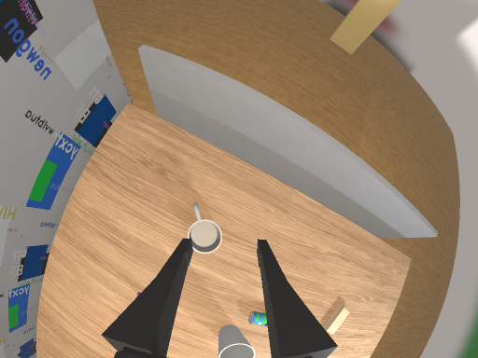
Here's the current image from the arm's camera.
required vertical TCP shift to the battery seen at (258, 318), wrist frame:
31 centimeters down
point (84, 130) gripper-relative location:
33 centimeters to the left, 11 centimeters up, 21 centimeters forward
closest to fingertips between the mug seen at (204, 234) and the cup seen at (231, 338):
the mug
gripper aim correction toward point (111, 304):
30 centimeters to the left, 29 centimeters down
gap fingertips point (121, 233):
34 centimeters
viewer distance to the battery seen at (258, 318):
36 centimeters
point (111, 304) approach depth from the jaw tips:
9 centimeters
